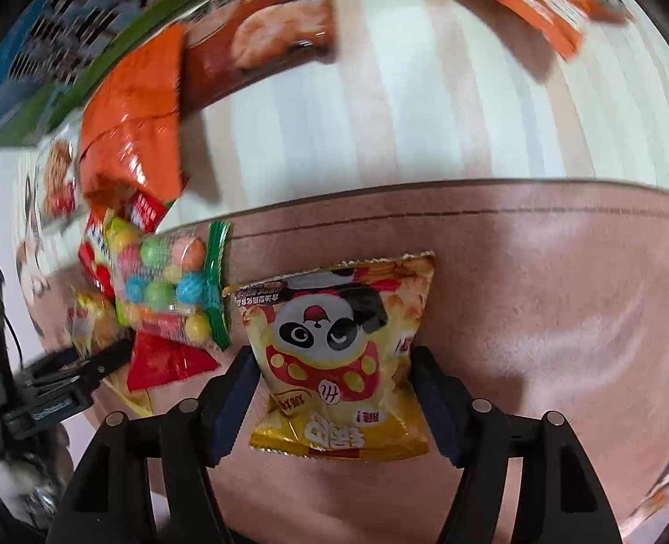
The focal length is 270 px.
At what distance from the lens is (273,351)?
0.316 feet

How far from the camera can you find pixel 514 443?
56mm

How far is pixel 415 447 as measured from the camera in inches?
3.66

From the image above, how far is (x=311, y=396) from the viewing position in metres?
0.100

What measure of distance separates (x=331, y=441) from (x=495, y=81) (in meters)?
0.159

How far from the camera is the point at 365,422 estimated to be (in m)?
0.098

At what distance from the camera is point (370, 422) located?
0.097m

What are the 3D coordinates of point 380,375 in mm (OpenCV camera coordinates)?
(17, 38, 94)

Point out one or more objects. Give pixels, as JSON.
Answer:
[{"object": "brown mat", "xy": [534, 311]}, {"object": "worktop", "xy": [424, 111]}]

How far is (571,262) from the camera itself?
0.267ft

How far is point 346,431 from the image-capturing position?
0.099 meters

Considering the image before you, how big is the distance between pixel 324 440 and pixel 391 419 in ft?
0.098

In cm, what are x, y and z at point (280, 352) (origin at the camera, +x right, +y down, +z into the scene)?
(-2.0, 3.0, 9.6)
